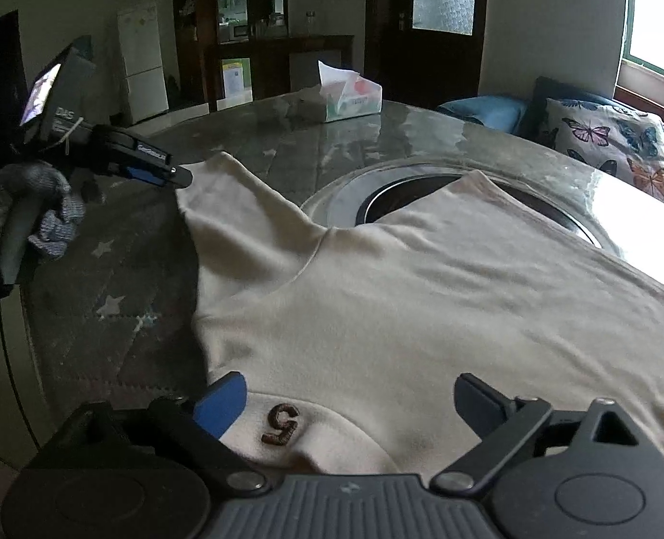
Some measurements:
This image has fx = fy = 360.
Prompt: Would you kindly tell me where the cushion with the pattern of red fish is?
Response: The patterned cushion at the upper right actually shows butterflies rather than red fish, and it is by the window.

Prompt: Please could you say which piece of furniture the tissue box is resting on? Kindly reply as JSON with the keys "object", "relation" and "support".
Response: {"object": "tissue box", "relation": "on", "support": "table"}

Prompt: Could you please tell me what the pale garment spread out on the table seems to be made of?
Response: Soft woven or knitted fabric

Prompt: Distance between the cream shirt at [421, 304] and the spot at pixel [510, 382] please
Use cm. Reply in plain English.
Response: Going straight from the cream shirt at [421, 304] to the spot at pixel [510, 382] covers 7.4 cm.

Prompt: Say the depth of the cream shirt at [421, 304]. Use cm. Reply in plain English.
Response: The picture puts the cream shirt at [421, 304] at a depth of 21.5 cm.

